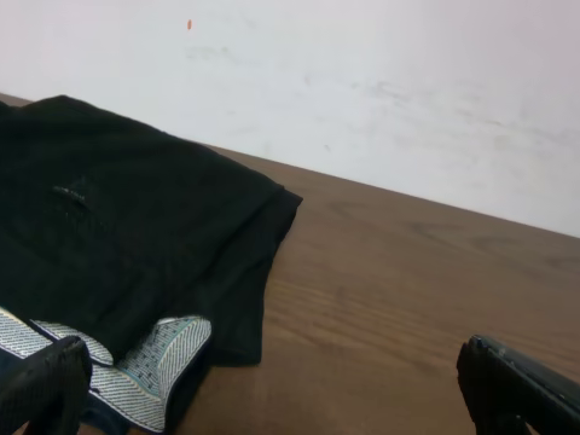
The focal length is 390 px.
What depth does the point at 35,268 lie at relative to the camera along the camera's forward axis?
0.234m

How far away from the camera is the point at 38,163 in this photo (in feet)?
0.992

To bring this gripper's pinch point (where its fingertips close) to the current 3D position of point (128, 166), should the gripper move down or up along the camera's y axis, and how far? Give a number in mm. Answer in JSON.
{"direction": "up", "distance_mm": 79}

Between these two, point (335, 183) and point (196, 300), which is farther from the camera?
point (335, 183)

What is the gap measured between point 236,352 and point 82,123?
25.7 cm

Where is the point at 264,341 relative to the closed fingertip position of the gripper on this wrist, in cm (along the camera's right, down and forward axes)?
(-1.7, 6.5, 21.8)

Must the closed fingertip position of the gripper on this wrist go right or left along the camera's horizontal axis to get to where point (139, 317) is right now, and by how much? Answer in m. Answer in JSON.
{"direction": "left", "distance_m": 0.084}

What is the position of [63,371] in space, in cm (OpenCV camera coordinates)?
(-4.8, 3.3, 8.1)

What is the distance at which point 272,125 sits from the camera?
1.944 ft

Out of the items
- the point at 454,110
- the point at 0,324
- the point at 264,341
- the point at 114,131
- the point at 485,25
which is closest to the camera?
the point at 0,324

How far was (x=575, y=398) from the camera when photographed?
68 millimetres

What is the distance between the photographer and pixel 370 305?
0.382m

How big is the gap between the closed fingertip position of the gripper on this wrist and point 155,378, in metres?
0.155

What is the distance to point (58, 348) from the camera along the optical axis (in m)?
0.080

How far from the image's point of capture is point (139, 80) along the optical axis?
0.576 meters

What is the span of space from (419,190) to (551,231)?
22.5 cm

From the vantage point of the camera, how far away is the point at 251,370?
0.287 m

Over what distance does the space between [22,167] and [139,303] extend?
0.159 meters

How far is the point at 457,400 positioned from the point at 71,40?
0.650 m

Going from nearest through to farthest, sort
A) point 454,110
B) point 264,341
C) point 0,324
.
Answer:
1. point 0,324
2. point 264,341
3. point 454,110

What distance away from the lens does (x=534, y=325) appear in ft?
1.364

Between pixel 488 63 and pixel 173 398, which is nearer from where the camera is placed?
pixel 173 398

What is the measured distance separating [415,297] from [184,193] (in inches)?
9.99

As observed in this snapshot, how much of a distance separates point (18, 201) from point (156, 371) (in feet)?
0.525

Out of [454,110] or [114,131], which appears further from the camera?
[454,110]

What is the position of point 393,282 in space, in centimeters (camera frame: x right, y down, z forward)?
(11.0, 6.9, 42.2)

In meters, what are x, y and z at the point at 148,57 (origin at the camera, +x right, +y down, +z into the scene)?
(-0.206, -0.232, 0.559)
